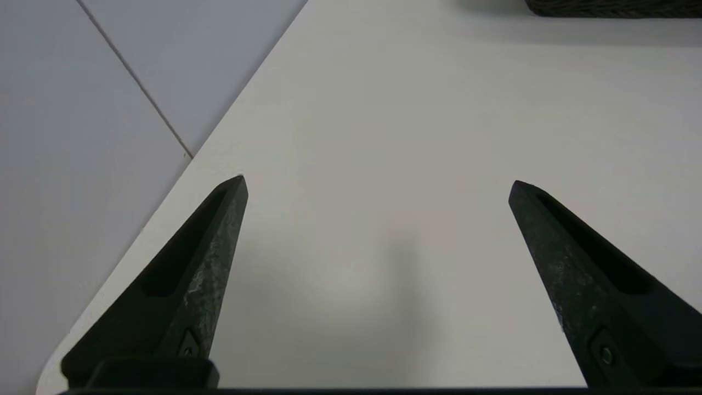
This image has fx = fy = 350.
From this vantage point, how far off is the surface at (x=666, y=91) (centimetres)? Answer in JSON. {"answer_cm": 27.3}
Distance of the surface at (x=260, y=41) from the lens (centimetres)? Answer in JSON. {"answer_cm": 38.7}
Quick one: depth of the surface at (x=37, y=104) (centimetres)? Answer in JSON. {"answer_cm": 19.1}
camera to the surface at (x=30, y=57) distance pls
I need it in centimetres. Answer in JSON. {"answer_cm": 18.5}
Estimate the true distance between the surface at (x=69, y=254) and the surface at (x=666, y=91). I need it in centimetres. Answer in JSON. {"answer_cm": 44.2}
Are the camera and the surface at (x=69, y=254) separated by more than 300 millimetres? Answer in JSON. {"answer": false}
